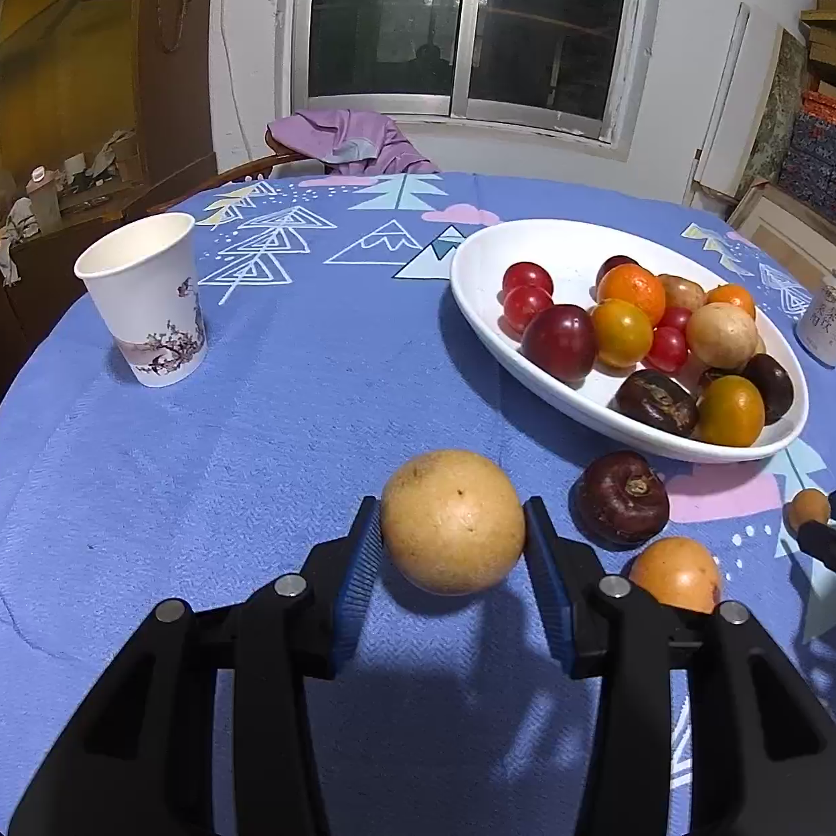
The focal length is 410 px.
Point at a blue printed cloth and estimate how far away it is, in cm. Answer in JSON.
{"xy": [113, 496], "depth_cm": 14.2}
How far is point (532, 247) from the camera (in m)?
0.306
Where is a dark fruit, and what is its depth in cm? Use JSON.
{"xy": [622, 502], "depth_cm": 14.9}
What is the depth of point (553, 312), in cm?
19.2
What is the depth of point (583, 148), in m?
1.126
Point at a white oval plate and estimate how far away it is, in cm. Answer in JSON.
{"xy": [570, 251], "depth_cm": 31.9}
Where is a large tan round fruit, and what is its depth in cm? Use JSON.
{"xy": [451, 517], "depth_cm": 10.3}
